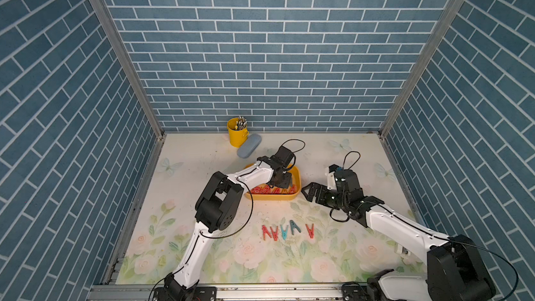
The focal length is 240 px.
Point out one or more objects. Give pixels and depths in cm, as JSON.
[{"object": "teal clothespin", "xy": [293, 226], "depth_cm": 90.6}, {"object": "grey glasses case", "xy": [248, 147], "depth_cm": 112.2}, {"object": "yellow pen cup", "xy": [238, 133], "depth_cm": 110.4}]
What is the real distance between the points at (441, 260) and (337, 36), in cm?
78.7
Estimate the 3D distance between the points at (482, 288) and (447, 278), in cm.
7.5
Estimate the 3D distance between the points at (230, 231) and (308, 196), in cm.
33.0
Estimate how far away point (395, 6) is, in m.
0.817
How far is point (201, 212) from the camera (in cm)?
60.8
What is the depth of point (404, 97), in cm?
108.8
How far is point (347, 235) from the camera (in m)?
0.891
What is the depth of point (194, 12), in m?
0.827
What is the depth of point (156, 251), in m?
0.852
